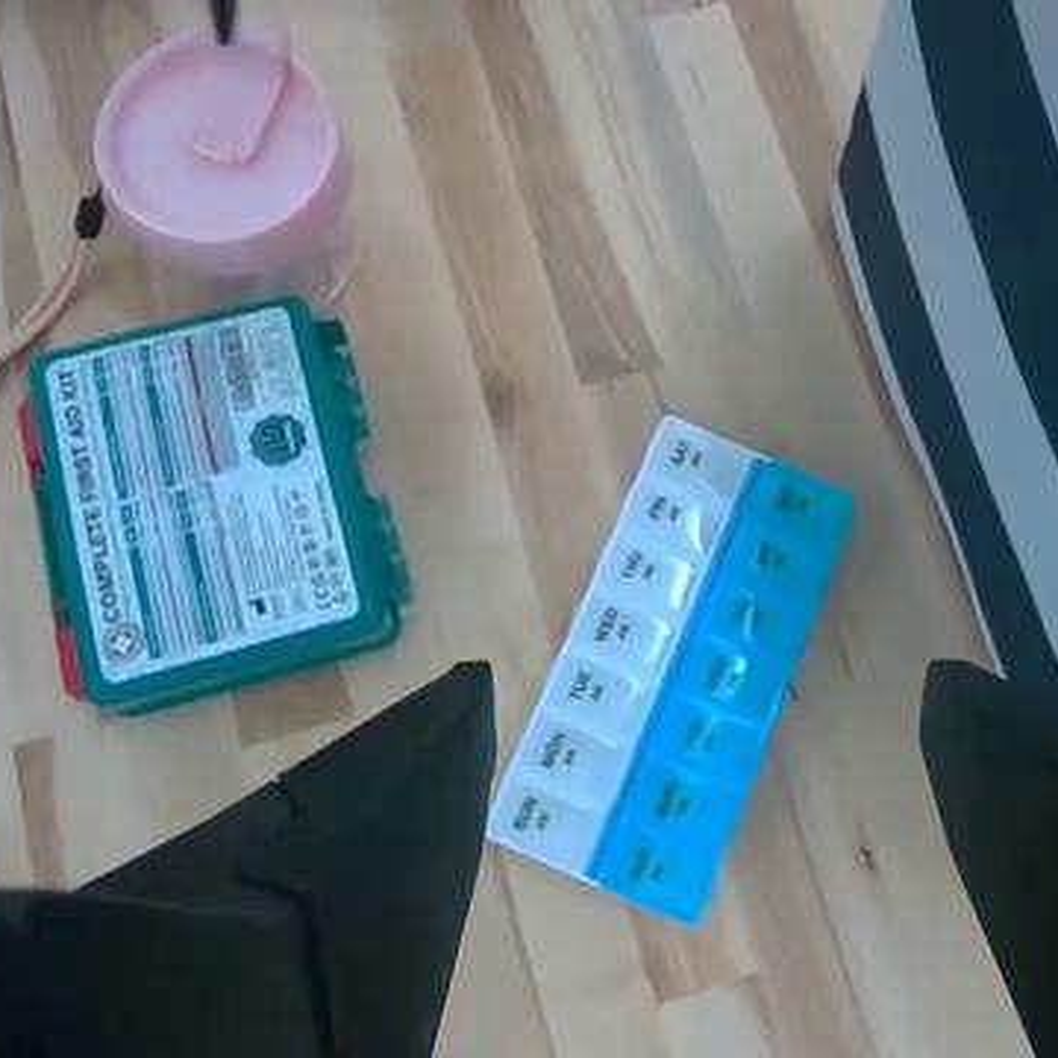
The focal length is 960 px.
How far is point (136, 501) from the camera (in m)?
0.364
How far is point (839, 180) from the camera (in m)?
0.447
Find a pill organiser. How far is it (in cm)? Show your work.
Position in the image: (621, 803)
Endpoints: (589, 879), (769, 458)
Apparent size = sqrt((769 - 589)**2 + (879 - 458)**2) = 458 px
Physical size ~ 18.5 cm
Depth = focal length * physical size / apparent size = 960 * 18.5 / 458 = 38.8 cm
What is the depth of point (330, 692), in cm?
40.3
